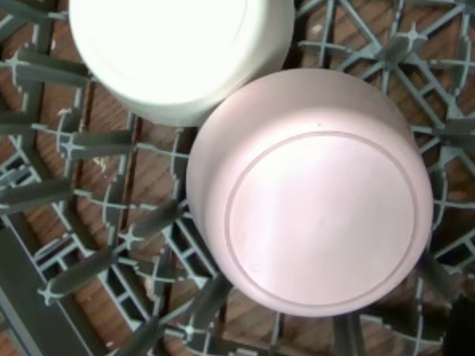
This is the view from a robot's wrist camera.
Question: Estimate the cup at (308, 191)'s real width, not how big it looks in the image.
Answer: About 9.8 cm, judging by the image.

